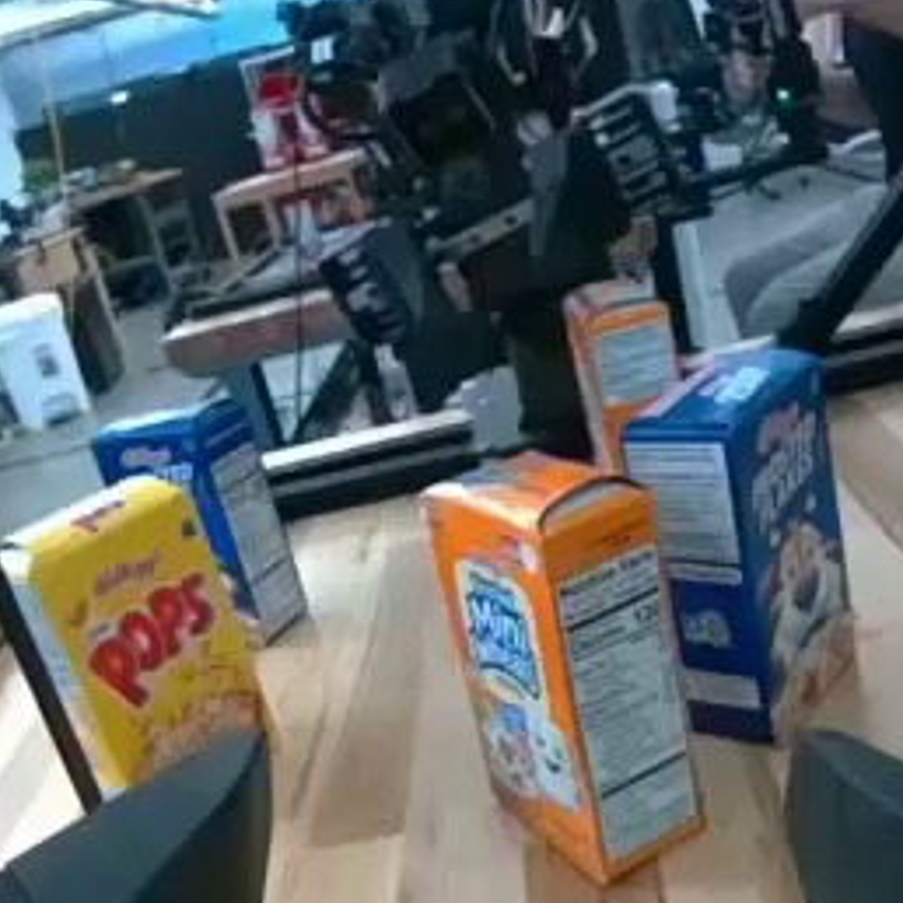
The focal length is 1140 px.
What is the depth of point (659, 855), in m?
0.365
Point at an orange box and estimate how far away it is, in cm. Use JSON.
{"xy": [547, 526], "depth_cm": 31.6}
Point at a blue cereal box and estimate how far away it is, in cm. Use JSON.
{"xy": [190, 442], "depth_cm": 55.4}
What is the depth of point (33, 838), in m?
0.481
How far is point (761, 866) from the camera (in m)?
0.351
